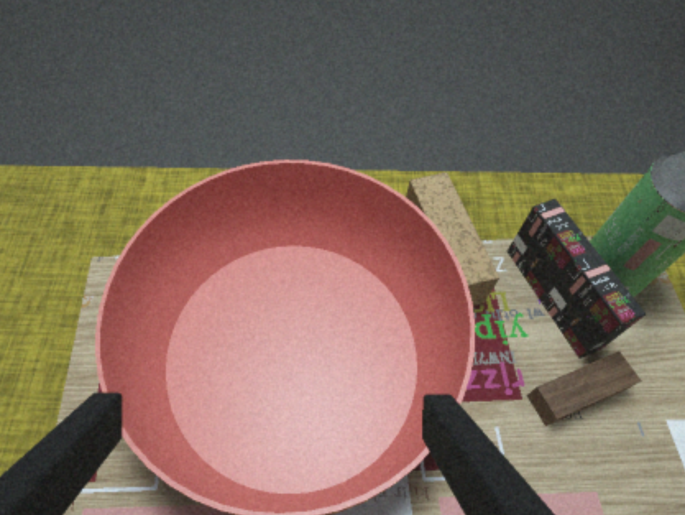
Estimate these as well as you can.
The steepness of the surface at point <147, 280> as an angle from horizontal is 81 deg.
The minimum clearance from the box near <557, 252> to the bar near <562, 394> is 0.8 cm.
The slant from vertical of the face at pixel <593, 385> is 90 deg.
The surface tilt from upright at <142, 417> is 11 deg.
